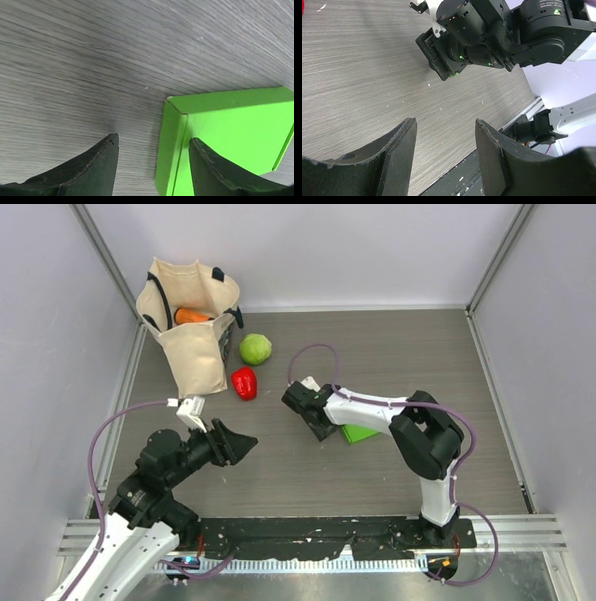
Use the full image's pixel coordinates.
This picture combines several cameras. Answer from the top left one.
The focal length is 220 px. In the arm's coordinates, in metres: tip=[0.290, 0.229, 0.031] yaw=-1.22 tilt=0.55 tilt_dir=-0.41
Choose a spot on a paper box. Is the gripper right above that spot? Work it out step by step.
Paper box: pixel (233, 128)
Going straight down, the gripper lands at: (144, 128)
Gap right in the image ≈ 0.061 m
Gap up in the image ≈ -0.001 m
Image right, in the arm's axes = (cos(yaw), sin(yaw)) = (cos(-1.22), sin(-1.22)) = (0.344, -0.939)
Image up, in the arm's axes = (-sin(yaw), cos(yaw)) = (0.939, 0.344)
Move = gap right × image right + gap up × image up = 0.061 × (0.344, -0.939) + (-0.001) × (0.939, 0.344) = (0.020, -0.058) m
Goal = tip + move = (0.290, 0.229) + (0.020, -0.058) = (0.310, 0.171) m
Distance to move = √(0.020² + (-0.058)²) = 0.061 m
Lined up (within 0.02 m)? 0.061 ≥ 0.02, so no
